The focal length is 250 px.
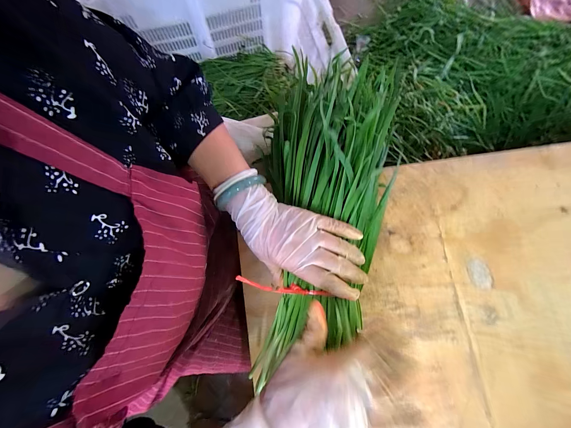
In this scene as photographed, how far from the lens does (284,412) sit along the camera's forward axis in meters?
0.193

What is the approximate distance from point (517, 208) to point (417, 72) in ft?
2.080

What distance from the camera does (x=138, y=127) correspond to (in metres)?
0.209

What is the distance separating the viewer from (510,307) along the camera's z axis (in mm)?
359

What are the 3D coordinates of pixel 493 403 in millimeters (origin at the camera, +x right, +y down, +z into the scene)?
(280, 256, 333)

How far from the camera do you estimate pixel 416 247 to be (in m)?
0.375

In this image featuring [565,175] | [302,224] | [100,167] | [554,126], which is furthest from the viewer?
[554,126]

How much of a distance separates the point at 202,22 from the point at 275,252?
33.70 inches

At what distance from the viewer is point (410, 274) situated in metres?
0.366

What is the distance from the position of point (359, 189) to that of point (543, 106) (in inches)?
31.57

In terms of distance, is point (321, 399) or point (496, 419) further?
point (496, 419)

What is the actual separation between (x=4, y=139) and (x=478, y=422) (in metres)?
0.556

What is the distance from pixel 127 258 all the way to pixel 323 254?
0.601 ft

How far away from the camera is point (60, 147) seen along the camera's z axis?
0.522ft

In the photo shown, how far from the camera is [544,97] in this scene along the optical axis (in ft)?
2.313

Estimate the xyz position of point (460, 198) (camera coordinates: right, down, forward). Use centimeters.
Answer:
(27.8, -2.4, 39.2)

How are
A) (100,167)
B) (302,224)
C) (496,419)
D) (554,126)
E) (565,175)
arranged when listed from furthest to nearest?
1. (554,126)
2. (565,175)
3. (496,419)
4. (302,224)
5. (100,167)

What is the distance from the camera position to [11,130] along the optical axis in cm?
13.9

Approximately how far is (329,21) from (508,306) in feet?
2.460

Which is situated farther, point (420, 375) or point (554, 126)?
point (554, 126)

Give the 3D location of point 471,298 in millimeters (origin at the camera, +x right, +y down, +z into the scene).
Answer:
(273, 124, 363)

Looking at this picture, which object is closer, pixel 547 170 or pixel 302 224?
pixel 302 224

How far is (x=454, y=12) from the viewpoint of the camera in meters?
0.933
